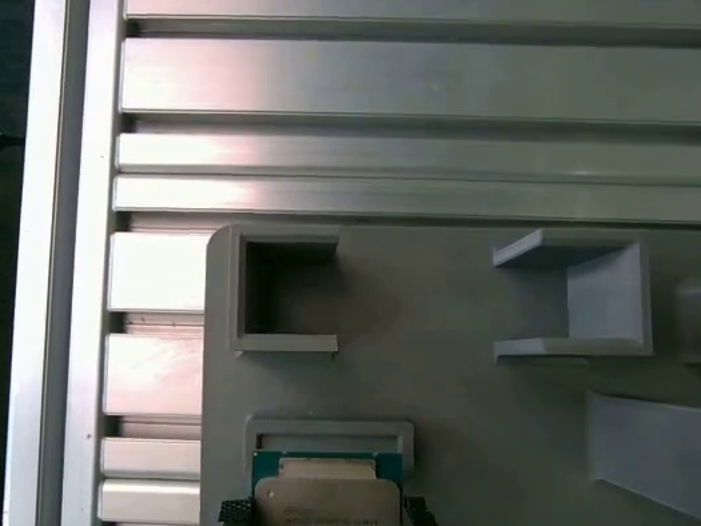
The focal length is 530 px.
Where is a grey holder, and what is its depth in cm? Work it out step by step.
Location: (606, 269)
Opposite edges: (571, 229), (573, 355)
Size in the image = √((573 - 571)² + (355 - 229)²) = 126 px
Real size ≈ 3.8 cm
Depth = focal length × real size / size in the image = 530 × 3.8 / 126 = 16.0 cm
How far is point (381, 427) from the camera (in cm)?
18.3
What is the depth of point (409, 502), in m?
0.154
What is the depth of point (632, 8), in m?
0.210
